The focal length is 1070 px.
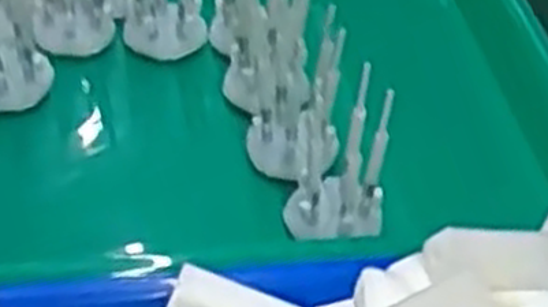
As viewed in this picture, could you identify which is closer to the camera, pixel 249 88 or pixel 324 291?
pixel 324 291

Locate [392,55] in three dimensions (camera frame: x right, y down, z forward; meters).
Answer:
(0.066, -0.054, 0.598)

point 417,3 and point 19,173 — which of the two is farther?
point 417,3

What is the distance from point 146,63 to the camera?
0.510 metres

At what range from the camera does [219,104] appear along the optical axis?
0.491 metres

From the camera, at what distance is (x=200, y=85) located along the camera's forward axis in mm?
500

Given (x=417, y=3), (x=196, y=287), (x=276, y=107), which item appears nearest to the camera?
(x=196, y=287)

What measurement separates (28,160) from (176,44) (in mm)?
89

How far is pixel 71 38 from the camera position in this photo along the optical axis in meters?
0.497

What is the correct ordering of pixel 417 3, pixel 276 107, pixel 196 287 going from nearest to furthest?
pixel 196 287 → pixel 276 107 → pixel 417 3

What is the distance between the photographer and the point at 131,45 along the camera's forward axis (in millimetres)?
510

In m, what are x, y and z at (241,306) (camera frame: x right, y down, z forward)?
(-0.011, 0.053, 0.366)

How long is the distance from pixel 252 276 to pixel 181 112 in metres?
0.130

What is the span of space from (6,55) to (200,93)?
8.9 centimetres

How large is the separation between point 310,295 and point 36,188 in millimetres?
148

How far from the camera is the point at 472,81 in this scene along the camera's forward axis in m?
0.608

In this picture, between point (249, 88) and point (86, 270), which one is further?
point (249, 88)

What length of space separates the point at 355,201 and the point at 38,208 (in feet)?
0.457

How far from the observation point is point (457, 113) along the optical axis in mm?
616

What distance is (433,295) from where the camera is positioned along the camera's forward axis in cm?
33.0

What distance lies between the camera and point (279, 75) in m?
0.462

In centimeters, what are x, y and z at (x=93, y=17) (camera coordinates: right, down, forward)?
(-8.3, -6.3, 50.0)
